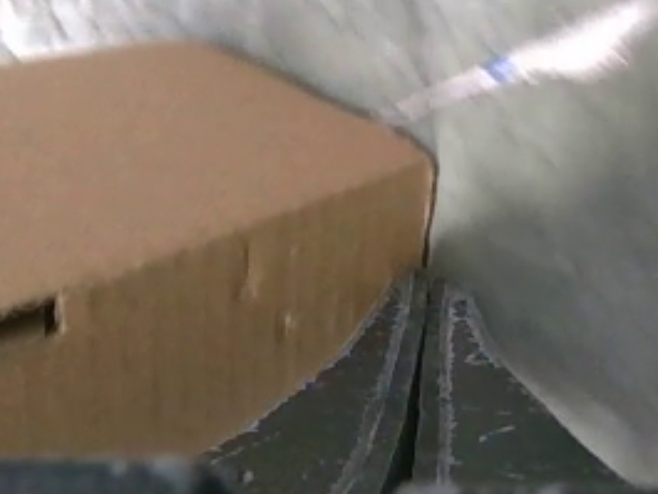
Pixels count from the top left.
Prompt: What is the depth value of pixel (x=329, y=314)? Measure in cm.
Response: 14.1

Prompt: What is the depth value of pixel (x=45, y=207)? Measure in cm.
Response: 12.3

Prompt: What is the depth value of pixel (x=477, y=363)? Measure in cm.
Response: 10.6

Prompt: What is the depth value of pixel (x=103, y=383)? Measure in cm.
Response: 11.7

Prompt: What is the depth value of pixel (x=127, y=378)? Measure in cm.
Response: 11.9

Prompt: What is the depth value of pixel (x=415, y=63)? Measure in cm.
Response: 14.4

